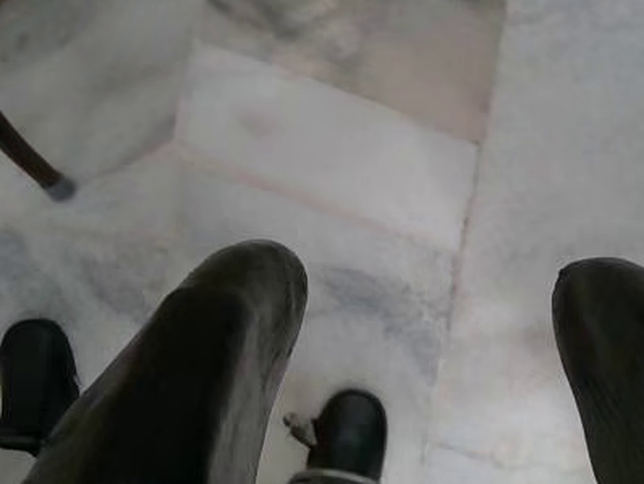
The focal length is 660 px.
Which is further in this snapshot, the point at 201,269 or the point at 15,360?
the point at 15,360

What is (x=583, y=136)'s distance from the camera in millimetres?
641

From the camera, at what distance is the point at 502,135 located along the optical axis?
0.648 meters

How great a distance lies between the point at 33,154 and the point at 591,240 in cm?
54.0

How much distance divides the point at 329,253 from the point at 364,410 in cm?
15.7

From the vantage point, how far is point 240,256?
0.091 metres

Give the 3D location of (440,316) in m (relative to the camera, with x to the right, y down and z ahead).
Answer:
(0.119, 0.074, 0.638)

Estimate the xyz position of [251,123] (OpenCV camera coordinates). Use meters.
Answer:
(-0.071, -0.121, 0.672)

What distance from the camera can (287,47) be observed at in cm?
67.5

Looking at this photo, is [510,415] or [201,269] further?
[510,415]

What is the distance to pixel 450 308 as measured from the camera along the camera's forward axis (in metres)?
0.638

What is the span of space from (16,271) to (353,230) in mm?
342

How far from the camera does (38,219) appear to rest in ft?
2.238

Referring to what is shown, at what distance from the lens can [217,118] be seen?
0.676m

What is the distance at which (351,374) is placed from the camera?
64.1cm

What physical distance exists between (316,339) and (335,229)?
4.38 inches

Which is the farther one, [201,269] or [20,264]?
[20,264]

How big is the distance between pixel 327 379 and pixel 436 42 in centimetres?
36.0

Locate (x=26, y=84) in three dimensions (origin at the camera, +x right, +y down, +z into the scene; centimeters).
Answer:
(-30.4, -16.2, 69.5)

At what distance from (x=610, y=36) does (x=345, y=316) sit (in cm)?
39.9

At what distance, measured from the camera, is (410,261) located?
64.6 centimetres
